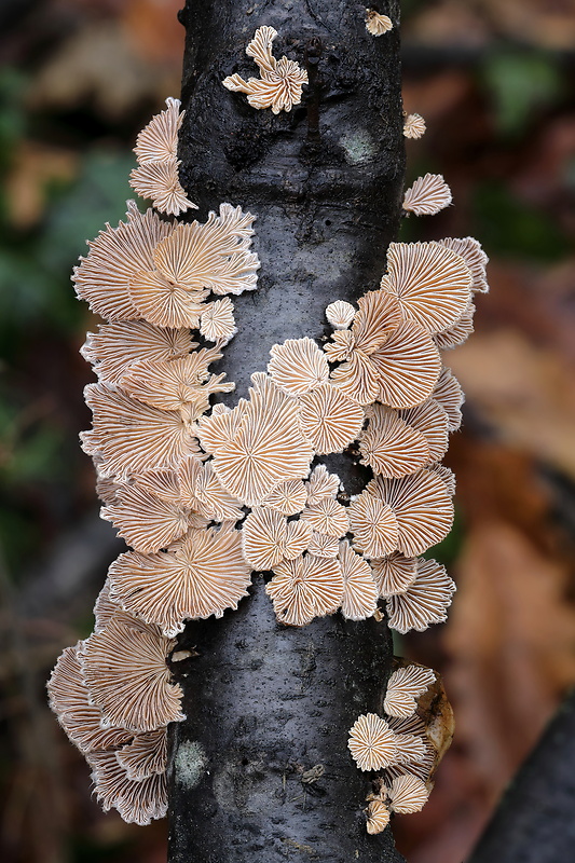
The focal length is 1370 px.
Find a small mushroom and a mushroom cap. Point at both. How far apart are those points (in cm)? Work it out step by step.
Small mushroom: at (272, 77), depth ≈ 29.0 cm
Mushroom cap: at (183, 578), depth ≈ 29.1 cm
Gap across the image ≈ 10.8 cm
Depth gap = 29.1 - 29.0 = 0.1 cm
Total distance = sqrt(gap across the image^2 + depth gap^2) = sqrt(10.8^2 + 0.1^2) = 10.8 cm
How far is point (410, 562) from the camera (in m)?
0.308
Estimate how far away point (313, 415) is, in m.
0.292
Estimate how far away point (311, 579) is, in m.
0.289
